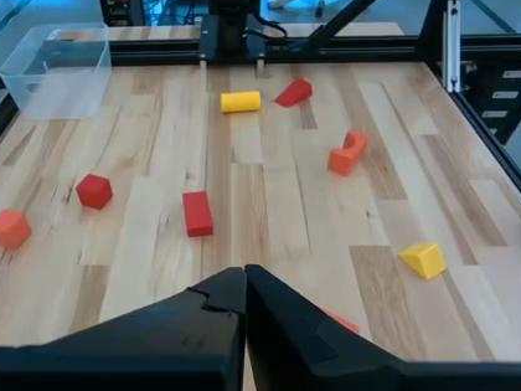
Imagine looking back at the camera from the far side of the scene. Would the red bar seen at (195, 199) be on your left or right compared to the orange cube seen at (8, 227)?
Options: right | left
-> left
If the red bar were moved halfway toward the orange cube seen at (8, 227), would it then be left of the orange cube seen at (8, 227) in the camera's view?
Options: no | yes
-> no
